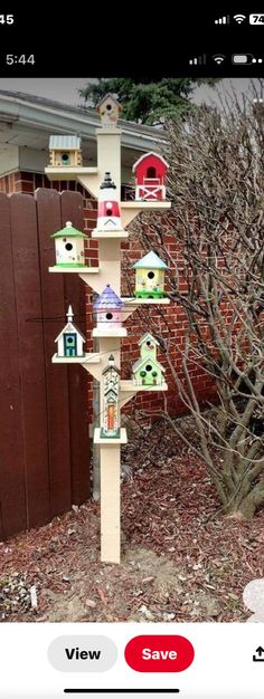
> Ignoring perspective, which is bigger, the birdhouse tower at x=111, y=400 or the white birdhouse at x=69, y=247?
birdhouse tower
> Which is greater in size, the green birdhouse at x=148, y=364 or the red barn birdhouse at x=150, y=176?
green birdhouse
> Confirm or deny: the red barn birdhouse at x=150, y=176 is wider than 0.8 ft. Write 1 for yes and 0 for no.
0
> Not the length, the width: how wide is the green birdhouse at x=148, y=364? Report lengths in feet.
0.5
